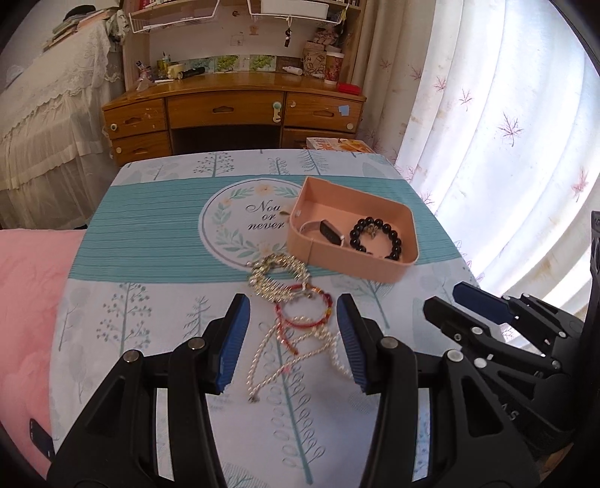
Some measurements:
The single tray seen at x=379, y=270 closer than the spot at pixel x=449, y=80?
yes

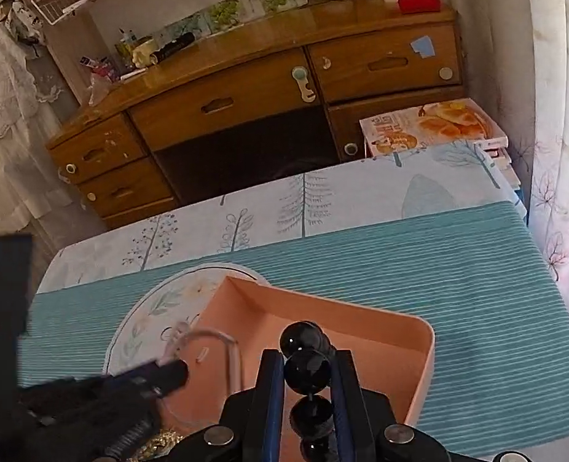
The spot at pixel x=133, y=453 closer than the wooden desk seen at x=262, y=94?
yes

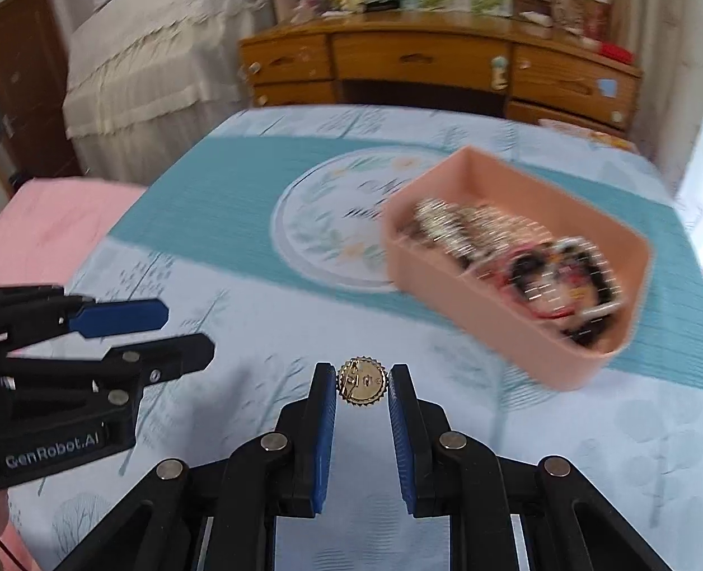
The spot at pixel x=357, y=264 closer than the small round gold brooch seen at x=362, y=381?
no

